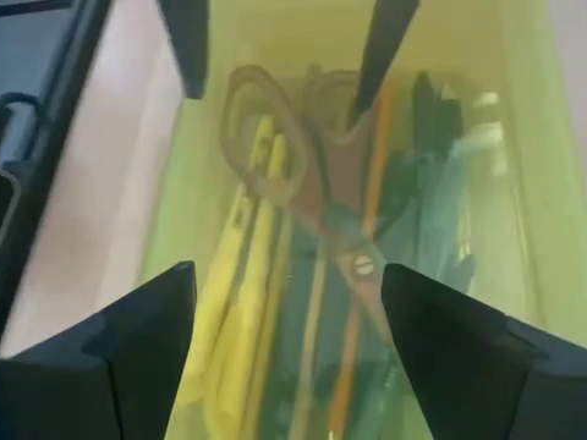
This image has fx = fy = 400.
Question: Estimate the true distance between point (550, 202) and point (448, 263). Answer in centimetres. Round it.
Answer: Around 5 centimetres

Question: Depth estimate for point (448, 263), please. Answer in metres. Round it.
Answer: Around 0.17 metres

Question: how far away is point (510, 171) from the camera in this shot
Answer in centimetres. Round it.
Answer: Around 18 centimetres

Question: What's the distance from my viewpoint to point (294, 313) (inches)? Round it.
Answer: Around 6 inches

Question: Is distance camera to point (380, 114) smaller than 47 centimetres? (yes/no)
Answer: Yes

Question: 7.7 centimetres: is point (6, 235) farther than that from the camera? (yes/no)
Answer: Yes

